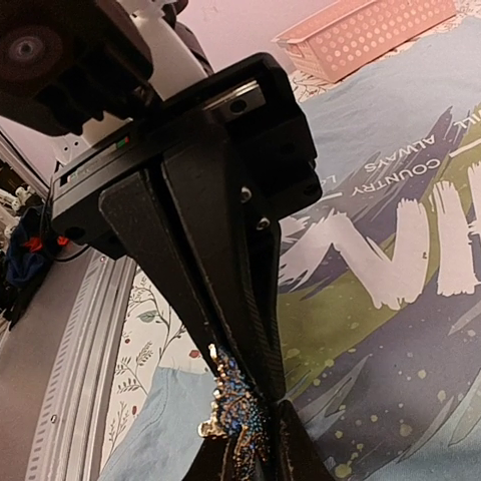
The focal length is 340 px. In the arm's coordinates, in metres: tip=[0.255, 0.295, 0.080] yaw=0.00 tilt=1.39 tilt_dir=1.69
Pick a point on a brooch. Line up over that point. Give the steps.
Brooch: pixel (236, 418)
Where the gripper would land: (342, 458)
Offset right in the picture ≈ 0.007 m, ignoring height (the point only appears left of the landing spot because of the viewpoint)
Offset up in the picture ≈ -0.009 m, ignoring height (the point only appears above the landing spot because of the viewpoint)
Picture right, in the arm's axes = (cos(yaw), sin(yaw)) = (cos(0.00), sin(0.00)) = (1.000, 0.000)
Picture up, in the arm's axes = (-sin(yaw), cos(yaw)) = (0.000, 1.000)
Move = offset right × picture right + offset up × picture up = 0.007 × (1.000, 0.000) + (-0.009) × (0.000, 1.000) = (0.007, -0.009) m
Target = tip + move = (0.255, 0.295) + (0.007, -0.009) = (0.262, 0.286) m
Distance to move = √(0.007² + (-0.009)²) = 0.011 m
Lined up already (within 0.02 m)? 0.011 < 0.02, so yes
